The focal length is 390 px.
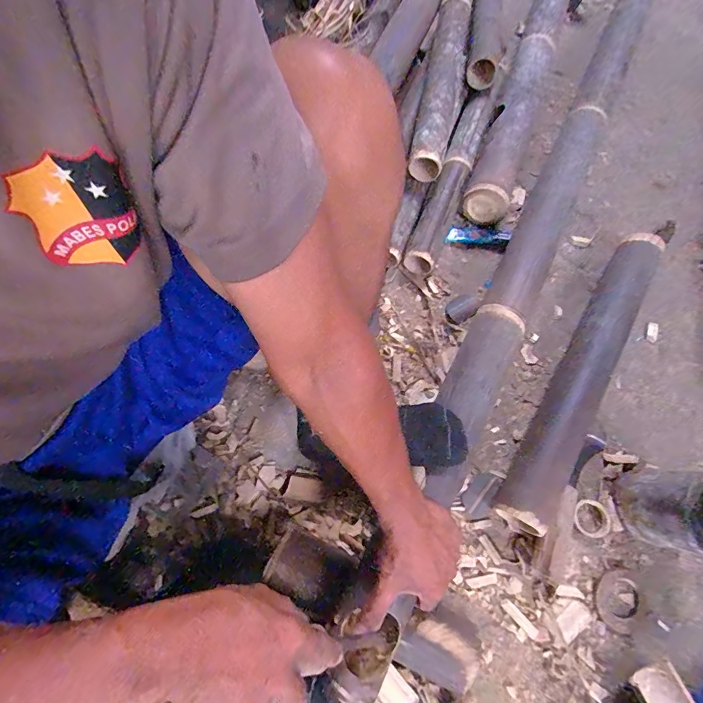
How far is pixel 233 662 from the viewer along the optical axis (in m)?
0.28

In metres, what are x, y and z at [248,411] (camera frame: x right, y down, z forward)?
(-0.164, 0.095, 0.626)

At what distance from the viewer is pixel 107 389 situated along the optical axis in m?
0.35

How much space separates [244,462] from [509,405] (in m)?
0.44

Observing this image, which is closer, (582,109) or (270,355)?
(270,355)

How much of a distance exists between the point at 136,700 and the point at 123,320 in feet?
0.81

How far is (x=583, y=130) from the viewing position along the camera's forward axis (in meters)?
0.81

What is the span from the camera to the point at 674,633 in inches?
21.25

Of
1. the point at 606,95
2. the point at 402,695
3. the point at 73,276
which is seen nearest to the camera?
the point at 73,276

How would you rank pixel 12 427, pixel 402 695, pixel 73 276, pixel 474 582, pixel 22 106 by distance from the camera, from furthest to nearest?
pixel 474 582
pixel 402 695
pixel 12 427
pixel 73 276
pixel 22 106

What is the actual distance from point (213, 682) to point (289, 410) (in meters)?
0.38

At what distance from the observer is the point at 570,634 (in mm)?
527

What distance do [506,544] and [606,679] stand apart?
189mm

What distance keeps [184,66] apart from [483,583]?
0.64 m

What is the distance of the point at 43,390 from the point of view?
0.881 feet

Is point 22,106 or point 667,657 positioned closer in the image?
point 22,106

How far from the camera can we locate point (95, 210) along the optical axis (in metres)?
0.18

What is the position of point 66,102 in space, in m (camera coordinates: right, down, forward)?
(-0.107, -0.094, 0.148)

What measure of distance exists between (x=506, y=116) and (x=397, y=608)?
879 mm

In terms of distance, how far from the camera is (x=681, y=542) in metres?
0.49

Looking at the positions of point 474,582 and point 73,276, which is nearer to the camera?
point 73,276

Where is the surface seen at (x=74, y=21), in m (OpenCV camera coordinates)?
(-0.092, -0.110, 0.131)

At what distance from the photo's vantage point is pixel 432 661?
0.48 m
